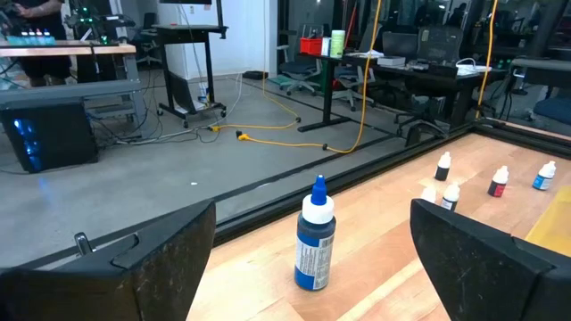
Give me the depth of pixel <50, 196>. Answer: 1792 millimeters
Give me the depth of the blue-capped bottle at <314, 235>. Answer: 248 millimeters
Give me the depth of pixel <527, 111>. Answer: 2410 millimeters
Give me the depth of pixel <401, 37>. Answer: 2512 millimeters
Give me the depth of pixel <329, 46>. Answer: 2472 millimeters
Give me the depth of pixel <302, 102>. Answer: 3814 millimeters
